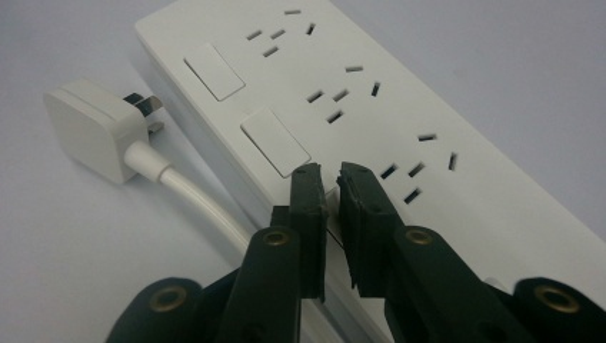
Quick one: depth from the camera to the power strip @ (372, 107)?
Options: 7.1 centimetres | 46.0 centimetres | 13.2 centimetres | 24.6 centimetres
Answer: 13.2 centimetres
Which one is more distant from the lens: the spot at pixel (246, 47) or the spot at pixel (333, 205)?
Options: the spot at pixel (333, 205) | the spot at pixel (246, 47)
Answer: the spot at pixel (246, 47)
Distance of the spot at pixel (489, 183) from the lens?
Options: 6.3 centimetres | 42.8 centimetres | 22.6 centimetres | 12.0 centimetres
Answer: 12.0 centimetres
